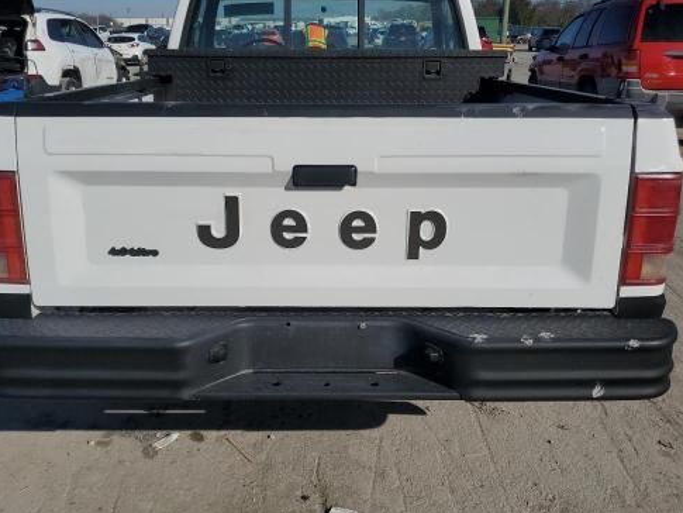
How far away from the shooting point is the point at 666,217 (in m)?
2.19

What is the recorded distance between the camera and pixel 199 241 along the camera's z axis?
7.28 ft

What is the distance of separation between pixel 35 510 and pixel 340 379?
1373 millimetres

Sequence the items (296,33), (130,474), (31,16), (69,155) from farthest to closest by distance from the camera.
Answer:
(31,16) > (296,33) > (130,474) > (69,155)

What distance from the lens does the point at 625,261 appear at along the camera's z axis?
224 cm

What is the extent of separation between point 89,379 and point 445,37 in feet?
10.6

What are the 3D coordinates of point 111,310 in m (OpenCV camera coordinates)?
(-0.81, 0.19, 2.26)

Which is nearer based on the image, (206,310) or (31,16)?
(206,310)

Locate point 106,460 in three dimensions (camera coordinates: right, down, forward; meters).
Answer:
(-1.04, 0.90, 2.87)

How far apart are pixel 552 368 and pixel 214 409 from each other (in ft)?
5.79

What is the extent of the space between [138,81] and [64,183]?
1.78 metres

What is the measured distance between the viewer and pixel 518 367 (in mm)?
2181

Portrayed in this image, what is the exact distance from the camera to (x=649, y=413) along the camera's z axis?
3358mm

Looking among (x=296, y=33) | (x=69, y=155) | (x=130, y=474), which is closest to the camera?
(x=69, y=155)

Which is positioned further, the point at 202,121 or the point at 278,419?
the point at 278,419

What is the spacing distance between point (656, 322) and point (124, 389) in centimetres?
181

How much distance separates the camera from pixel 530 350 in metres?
2.16

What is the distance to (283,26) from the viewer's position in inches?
168

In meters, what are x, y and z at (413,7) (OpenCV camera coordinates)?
(0.48, -1.67, 4.31)

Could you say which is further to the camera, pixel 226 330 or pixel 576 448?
pixel 576 448

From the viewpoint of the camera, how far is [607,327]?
88.7 inches

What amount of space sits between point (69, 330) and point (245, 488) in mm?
1052

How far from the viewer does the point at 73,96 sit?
2.62 meters
